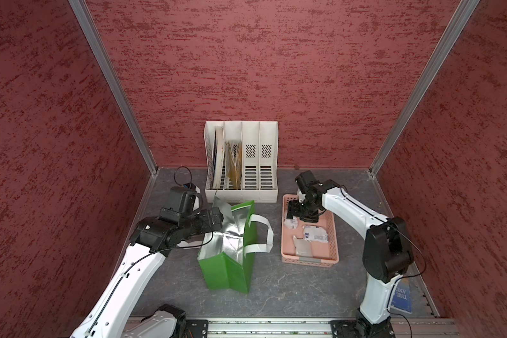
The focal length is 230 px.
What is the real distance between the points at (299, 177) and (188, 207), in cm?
40.4
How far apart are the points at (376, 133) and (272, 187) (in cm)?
55.5
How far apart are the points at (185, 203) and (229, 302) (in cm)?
46.7
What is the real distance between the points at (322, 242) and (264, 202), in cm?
31.4
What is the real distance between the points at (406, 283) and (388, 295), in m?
0.373
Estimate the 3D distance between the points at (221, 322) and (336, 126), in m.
0.936
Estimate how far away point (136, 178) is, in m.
1.115
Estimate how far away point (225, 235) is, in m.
0.972
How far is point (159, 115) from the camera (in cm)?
102.6
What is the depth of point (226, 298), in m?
0.826
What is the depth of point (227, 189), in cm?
113.9
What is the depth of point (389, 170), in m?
1.149
